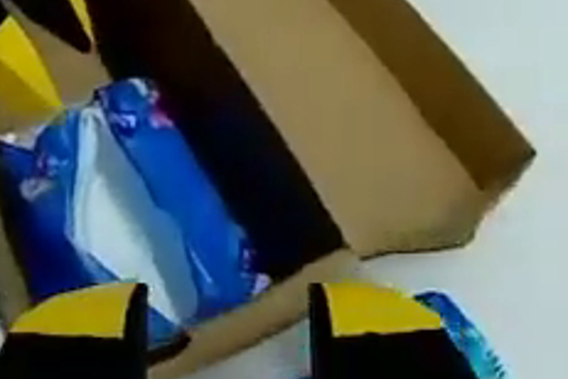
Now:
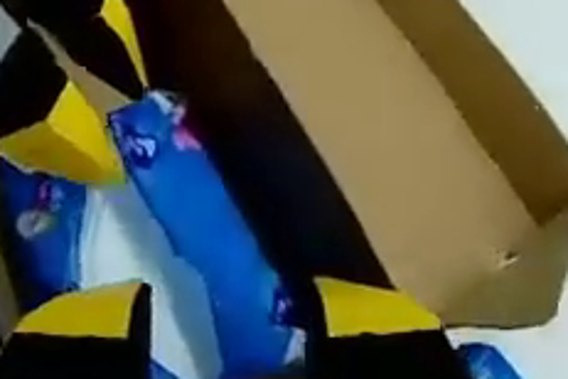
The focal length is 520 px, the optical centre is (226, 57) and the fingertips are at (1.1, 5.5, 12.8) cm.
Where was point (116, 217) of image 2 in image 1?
[104, 177]
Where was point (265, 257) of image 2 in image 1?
[229, 212]
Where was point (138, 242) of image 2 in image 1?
[123, 199]
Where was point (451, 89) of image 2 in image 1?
[400, 78]
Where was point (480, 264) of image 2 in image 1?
[420, 215]
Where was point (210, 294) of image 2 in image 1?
[185, 241]
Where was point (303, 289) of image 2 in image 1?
[266, 241]
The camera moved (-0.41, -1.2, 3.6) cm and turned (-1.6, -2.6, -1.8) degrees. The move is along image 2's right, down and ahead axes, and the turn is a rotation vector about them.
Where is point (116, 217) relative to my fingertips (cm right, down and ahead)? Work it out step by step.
Match in image 1: (104, 177)
Lens distortion: small
With the camera's turn undone = (104, 177) rotated by (1.6, 2.6, 1.8) degrees = (126, 157)
Shift in y = 157 - 217 = -60 px
Pixels from centre = 157 - 57 = 100 px
Depth = (focal length * move down - pixels from centre * move ahead) / shift = (520 * (-1.2) - 100 * 3.6) / (-60) = (-624 - 360) / (-60) = -984 / (-60) = 16.4 cm
Right of the camera ~ -3.6 cm
Down from the camera ~ 5.3 cm
From the fingertips = (right, down, depth) - fingertips = (-3.6, 5.3, 16.4) - (1.1, 5.5, 12.8) = (-4.7, -0.2, 3.6) cm
Is that point where the fingertips would close? no
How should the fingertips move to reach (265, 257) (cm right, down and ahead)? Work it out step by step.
Match in image 1: (229, 212)
Lens distortion: too large to triangulate
Depth by eye ~ 18.0 cm
Right of the camera ~ 1.4 cm
Down from the camera ~ 7.3 cm
From the fingertips = (right, down, depth) - fingertips = (1.4, 7.3, 18.0) - (1.1, 5.5, 12.8) = (0.3, 1.8, 5.2) cm
Is that point where the fingertips would close? no
